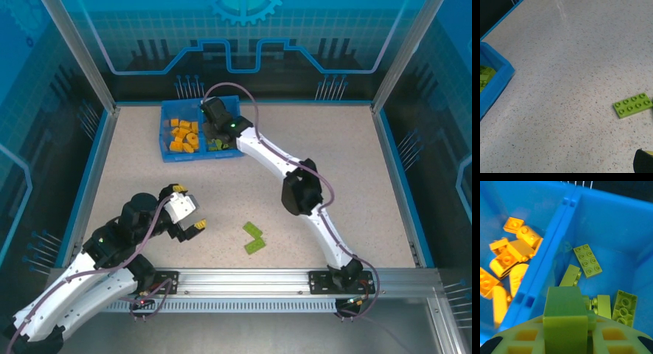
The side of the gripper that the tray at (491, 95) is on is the left.
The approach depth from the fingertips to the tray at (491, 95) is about 27.9 centimeters.
